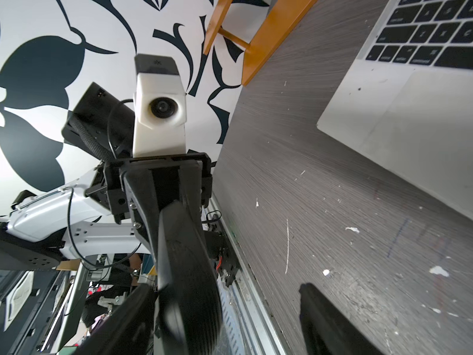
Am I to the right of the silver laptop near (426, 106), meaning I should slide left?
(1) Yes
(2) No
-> 2
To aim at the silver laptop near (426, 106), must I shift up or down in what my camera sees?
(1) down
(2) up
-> 2
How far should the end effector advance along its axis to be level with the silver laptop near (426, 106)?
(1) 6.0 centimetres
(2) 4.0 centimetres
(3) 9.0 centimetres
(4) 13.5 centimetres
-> 4
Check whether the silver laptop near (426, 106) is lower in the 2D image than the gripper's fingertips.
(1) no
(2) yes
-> 1
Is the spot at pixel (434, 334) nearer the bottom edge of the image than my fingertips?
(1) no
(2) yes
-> 2
